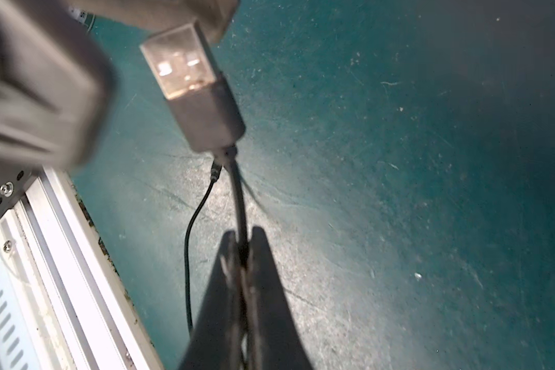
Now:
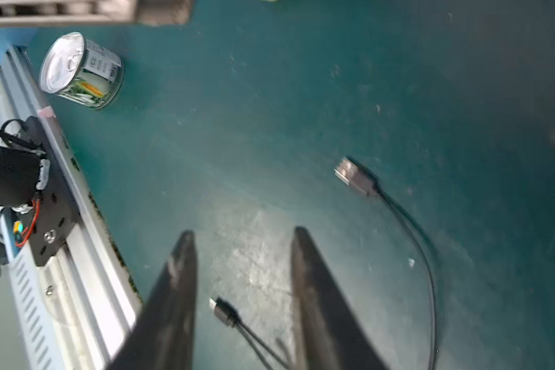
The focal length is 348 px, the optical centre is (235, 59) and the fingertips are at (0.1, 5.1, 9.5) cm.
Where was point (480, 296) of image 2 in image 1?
[485, 318]
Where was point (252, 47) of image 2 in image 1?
[258, 12]
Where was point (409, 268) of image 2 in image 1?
[414, 280]
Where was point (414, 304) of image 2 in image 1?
[416, 316]
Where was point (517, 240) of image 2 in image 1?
[532, 269]
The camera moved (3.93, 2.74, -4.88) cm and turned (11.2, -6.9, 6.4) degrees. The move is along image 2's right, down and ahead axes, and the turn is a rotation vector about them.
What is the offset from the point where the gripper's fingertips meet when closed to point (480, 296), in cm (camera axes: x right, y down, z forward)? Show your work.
In image 1: (485, 318)
Lens distortion: small
Without the rotation = (485, 318) rotated by (-11.2, 6.9, -6.4) degrees = (660, 443)
Parallax in x = 660 − 480 = 180 px
Pixels from centre = 660 − 235 = 425 px
Depth = (focal length × move right − pixels from centre × move ahead) / parallax = (348 × 3.93 − 425 × (-4.88)) / 180 = (1367.64 − (-2074)) / 180 = 3441.64 / 180 = 19.1 cm
Right of the camera ≈ 13.4 cm
Down from the camera ≈ 12.2 cm
From the fingertips = (right, down, depth) − fingertips = (13.4, 12.2, 19.1) − (0.1, 5.1, 9.5) = (13.3, 7.1, 9.6) cm
Between the fingers? no
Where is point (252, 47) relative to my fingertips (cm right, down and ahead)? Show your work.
In image 1: (258, 12)
Lens distortion: small
Without the rotation = (258, 12) rotated by (-11.2, 6.9, -6.4) degrees = (299, 75)
Parallax in x = 299 − 252 = 47 px
Pixels from centre = 299 − 235 = 64 px
Depth = (focal length × move right − pixels from centre × move ahead) / parallax = (348 × 3.93 − 64 × (-4.88)) / 47 = (1367.64 − (-312.32)) / 47 = 1679.96 / 47 = 35.7 cm
Right of the camera = (x − centre x) × depth / focal length = (252 − 235) × 35.7 / 348 = 1.7 cm
Down from the camera = (y − centre y) × depth / focal length = (47 − 59) × 35.7 / 348 = -1.2 cm
From the fingertips = (right, down, depth) − fingertips = (1.7, -1.2, 35.7) − (0.1, 5.1, 9.5) = (1.6, -6.3, 26.2) cm
Between the fingers? no
